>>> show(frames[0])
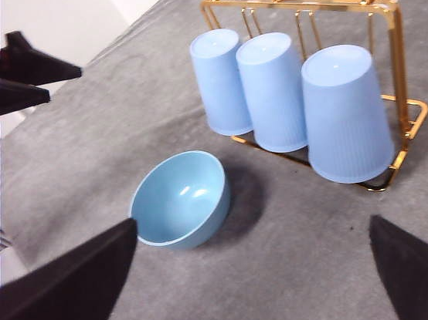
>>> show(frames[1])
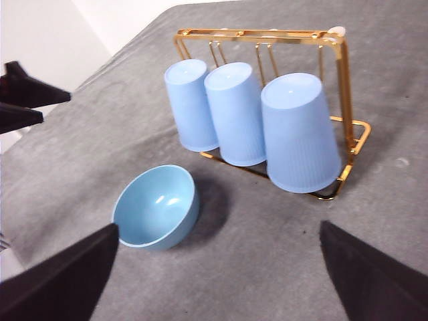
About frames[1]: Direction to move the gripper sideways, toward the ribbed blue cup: right.
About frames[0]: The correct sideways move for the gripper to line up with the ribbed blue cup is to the right.
